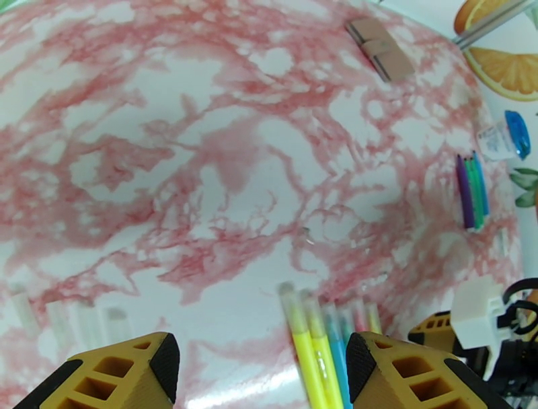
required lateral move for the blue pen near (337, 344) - right
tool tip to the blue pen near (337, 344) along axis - 8.9 cm
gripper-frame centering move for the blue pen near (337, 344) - 6.4 cm right and 12.8 cm down
